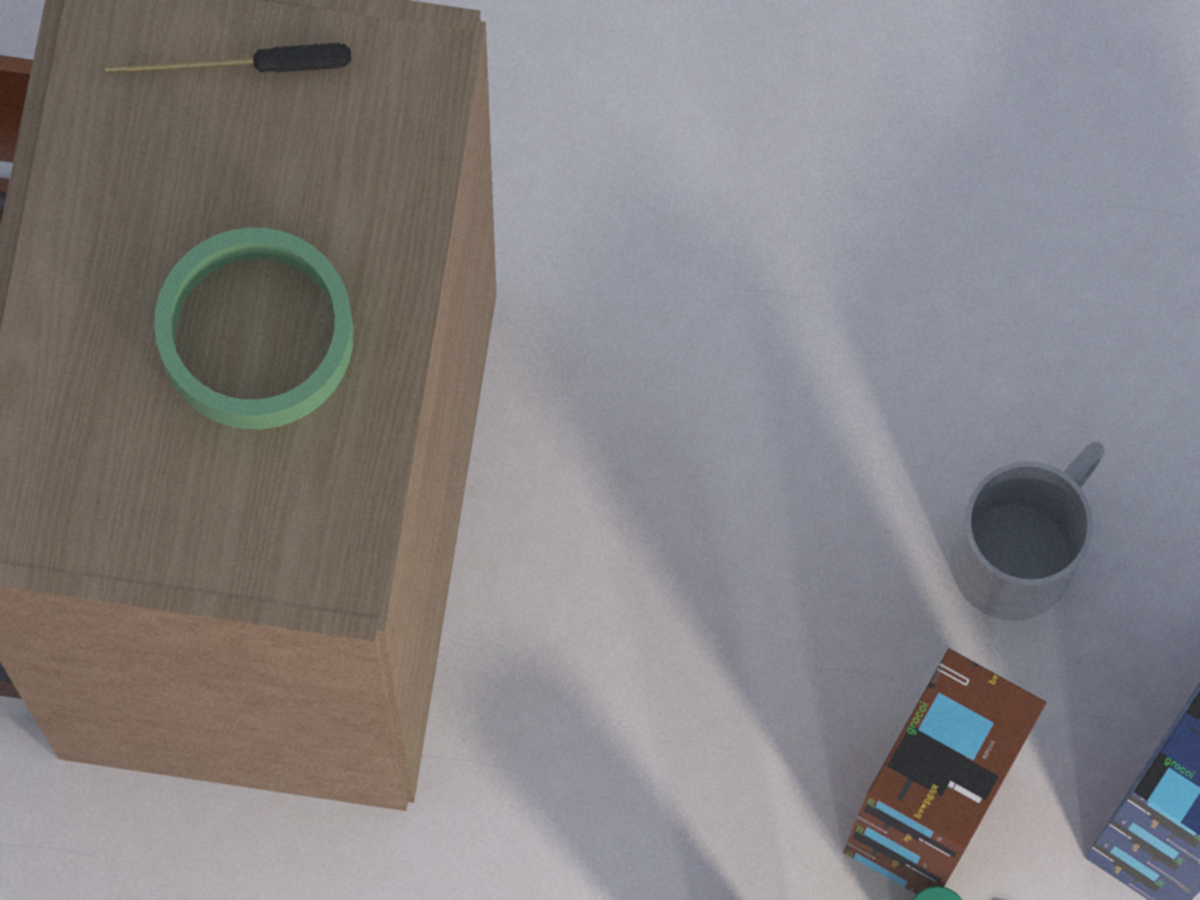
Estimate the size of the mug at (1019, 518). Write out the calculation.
True size ≈ 7.3 cm
Edge pixels: (970, 499), (1088, 546)
Size in pixels = sqrt((1088 - 970)^2 + (546 - 499)^2) = 127 px
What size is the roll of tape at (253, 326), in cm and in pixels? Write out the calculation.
True size ≈ 9.4 cm
Edge pixels: (223, 233), (286, 423)
Size in pixels = sqrt((286 - 223)^2 + (423 - 233)^2) = 200 px
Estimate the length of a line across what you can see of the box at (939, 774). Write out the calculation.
True size ≈ 5.8 cm
Edge pixels: (892, 748), (990, 803)
Size in pixels = sqrt((990 - 892)^2 + (803 - 748)^2) = 112 px
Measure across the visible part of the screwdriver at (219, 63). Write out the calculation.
True size ≈ 11.7 cm
Edge pixels: (105, 71), (350, 54)
Size in pixels = sqrt((350 - 105)^2 + (71 - 54)^2) = 246 px
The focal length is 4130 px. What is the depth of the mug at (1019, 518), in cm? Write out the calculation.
Depth = focal length * true size / size in pixels = 4130 * 7.3 / 127 = 237.4 cm
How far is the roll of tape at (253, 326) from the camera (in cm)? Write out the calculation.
Depth = focal length * true size / size in pixels = 4130 * 9.4 / 200 = 194.1 cm
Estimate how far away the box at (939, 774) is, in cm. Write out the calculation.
Depth = focal length * true size / size in pixels = 4130 * 5.8 / 112 = 213.9 cm
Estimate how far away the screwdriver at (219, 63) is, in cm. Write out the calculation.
Depth = focal length * true size / size in pixels = 4130 * 11.7 / 246 = 196.4 cm
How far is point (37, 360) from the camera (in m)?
1.930
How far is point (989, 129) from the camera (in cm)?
242.6
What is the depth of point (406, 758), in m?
2.191
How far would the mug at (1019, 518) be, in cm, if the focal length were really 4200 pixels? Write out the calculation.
Depth = focal length * true size / size in pixels = 4200 * 7.3 / 127 = 241.4 cm
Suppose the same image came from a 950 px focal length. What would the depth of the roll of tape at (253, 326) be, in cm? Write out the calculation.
Depth = focal length * true size / size in pixels = 950 * 9.4 / 200 = 44.6 cm
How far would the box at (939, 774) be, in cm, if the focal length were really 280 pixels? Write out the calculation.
Depth = focal length * true size / size in pixels = 280 * 5.8 / 112 = 14.5 cm
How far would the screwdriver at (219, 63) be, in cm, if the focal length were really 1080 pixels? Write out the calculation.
Depth = focal length * true size / size in pixels = 1080 * 11.7 / 246 = 51.4 cm
